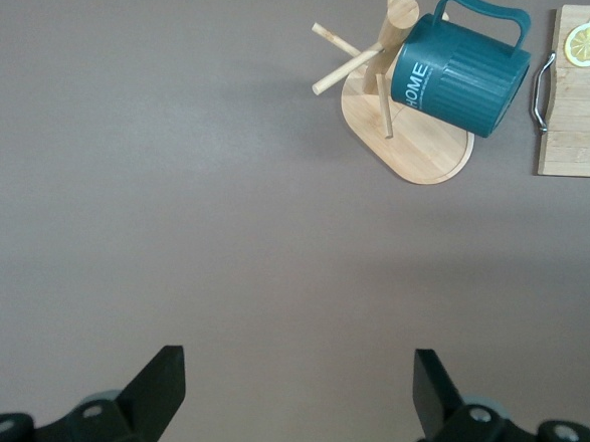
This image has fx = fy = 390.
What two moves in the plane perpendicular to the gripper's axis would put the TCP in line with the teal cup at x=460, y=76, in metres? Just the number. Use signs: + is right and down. [0.124, -0.171]
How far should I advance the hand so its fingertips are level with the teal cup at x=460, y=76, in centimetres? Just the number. 17.5
